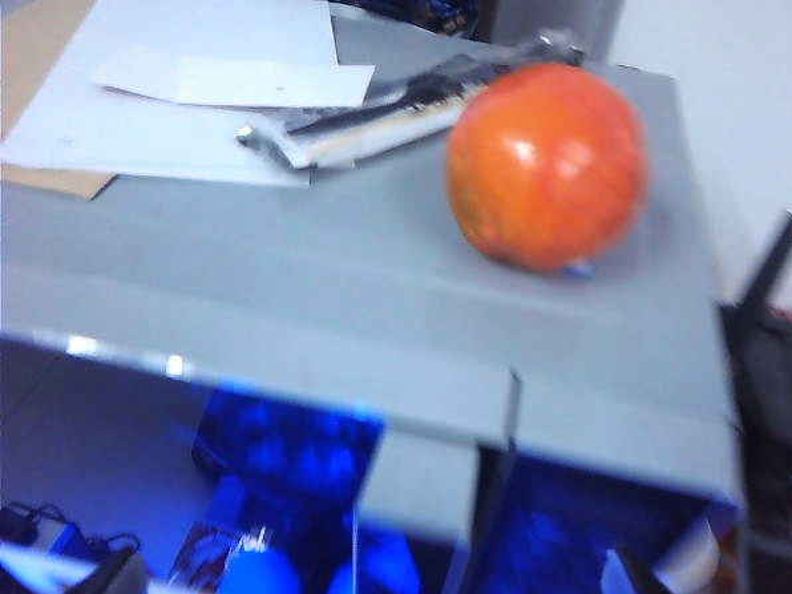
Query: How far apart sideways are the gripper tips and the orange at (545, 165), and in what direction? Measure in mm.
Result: right 44 mm
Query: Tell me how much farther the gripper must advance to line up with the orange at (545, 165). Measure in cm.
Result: 13.7 cm
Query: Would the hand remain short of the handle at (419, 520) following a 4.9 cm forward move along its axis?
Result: yes
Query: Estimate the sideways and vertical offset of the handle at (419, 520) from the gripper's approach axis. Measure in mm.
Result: right 3 mm, then down 68 mm
